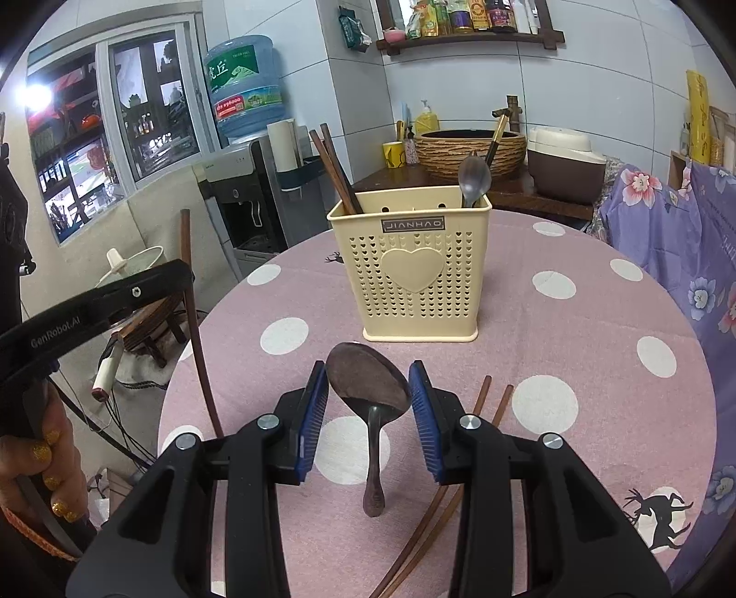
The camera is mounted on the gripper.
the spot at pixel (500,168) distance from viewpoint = 70.5 centimetres
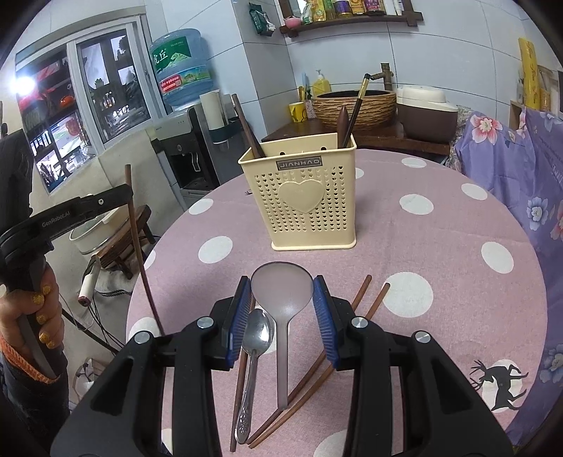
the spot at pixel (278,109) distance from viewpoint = 100.2 centimetres
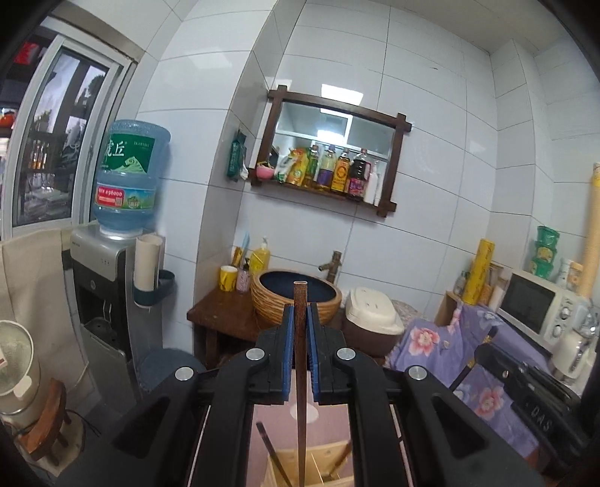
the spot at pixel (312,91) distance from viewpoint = 102.9 centimetres
